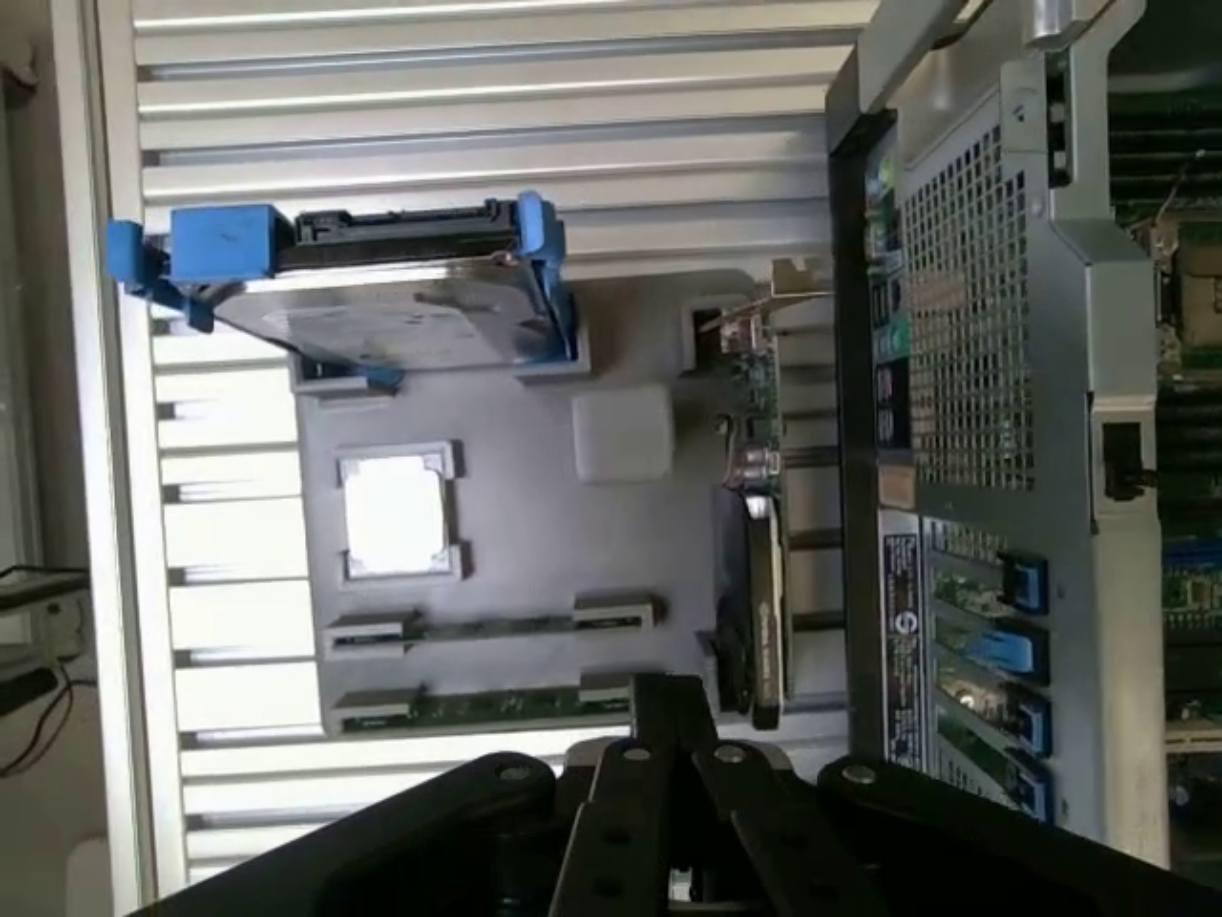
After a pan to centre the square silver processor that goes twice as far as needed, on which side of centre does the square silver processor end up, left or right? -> right
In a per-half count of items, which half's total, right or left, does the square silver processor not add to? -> right
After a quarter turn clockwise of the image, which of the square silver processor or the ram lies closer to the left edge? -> the ram
